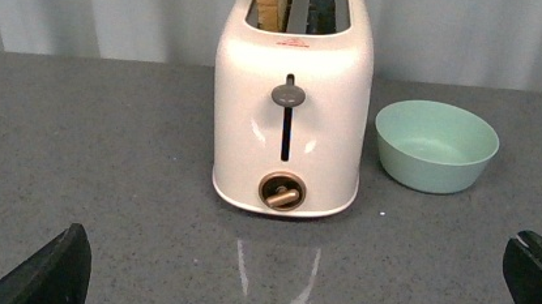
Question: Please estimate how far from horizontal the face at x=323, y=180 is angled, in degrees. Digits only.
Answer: 90

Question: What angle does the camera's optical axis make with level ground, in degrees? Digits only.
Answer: 33

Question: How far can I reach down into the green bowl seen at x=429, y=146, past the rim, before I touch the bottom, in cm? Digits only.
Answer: 4.1

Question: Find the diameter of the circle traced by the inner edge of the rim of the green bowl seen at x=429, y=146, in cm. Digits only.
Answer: 11.2

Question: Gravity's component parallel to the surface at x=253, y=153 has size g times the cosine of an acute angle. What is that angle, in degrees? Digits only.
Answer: 1

